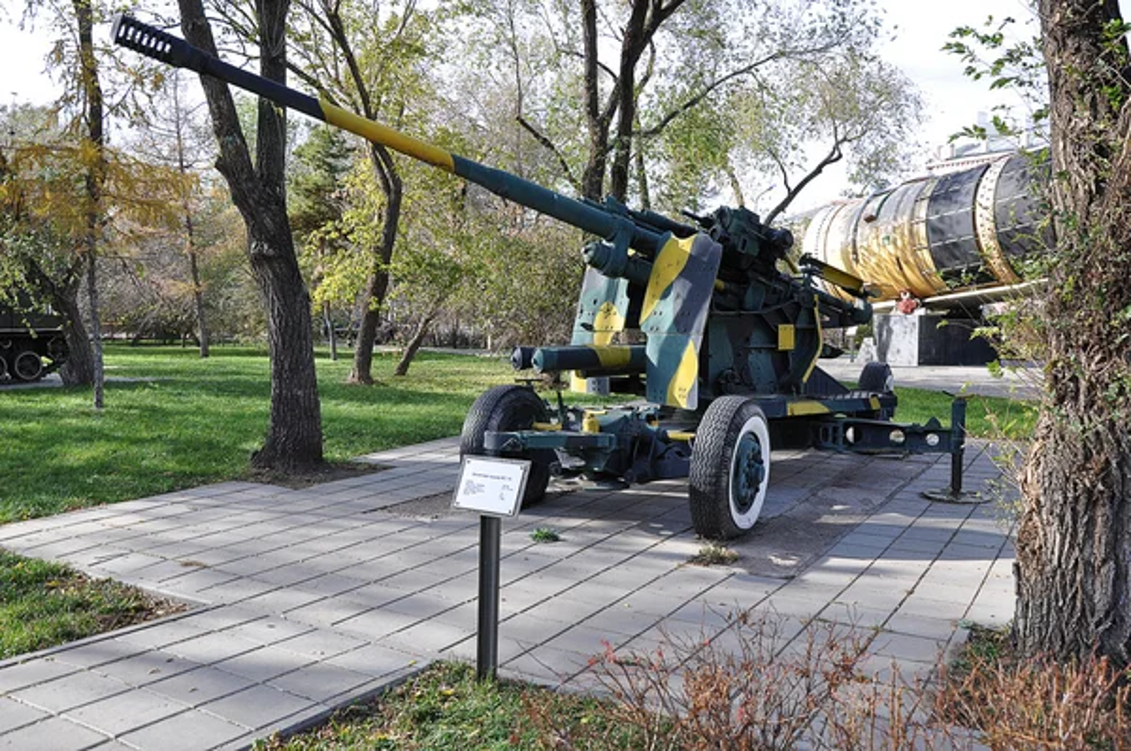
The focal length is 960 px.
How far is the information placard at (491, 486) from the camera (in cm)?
383.8
